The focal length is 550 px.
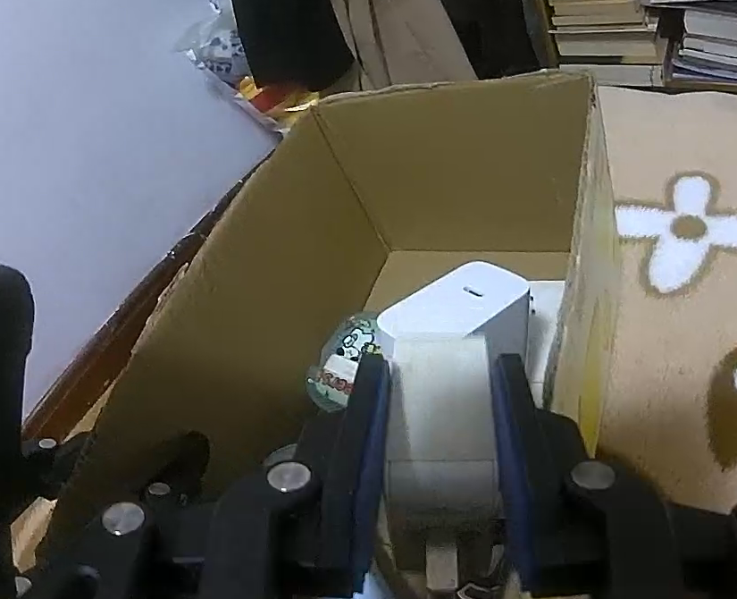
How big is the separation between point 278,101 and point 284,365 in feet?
2.877

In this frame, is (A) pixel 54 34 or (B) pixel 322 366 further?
(A) pixel 54 34

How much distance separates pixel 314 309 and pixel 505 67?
0.948 m

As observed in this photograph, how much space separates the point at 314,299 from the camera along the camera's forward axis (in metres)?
0.271

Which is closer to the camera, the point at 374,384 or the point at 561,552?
the point at 561,552

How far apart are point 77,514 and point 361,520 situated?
13.4 centimetres

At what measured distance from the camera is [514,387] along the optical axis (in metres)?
0.105

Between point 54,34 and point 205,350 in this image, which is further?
point 54,34

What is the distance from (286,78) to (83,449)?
2.978 feet

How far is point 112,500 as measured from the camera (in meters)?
0.173

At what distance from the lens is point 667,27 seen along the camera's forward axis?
0.784m

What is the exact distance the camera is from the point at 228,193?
1209 millimetres

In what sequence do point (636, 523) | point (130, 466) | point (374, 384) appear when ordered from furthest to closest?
point (130, 466)
point (374, 384)
point (636, 523)

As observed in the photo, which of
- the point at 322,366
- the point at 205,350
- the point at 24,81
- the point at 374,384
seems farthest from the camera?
the point at 24,81

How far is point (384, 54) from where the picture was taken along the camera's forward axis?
98.6cm

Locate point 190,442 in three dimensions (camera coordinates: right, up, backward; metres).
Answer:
(-0.069, -0.056, -0.199)

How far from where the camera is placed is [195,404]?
20.9cm

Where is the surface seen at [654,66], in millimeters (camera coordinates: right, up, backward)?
(512, 413, -829)

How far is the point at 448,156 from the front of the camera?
0.256 meters

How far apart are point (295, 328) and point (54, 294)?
932 mm

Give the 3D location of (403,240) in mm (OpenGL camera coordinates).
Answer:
(20, 34, -318)

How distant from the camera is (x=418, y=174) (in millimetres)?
274

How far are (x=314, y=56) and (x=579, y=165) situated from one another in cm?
81.4
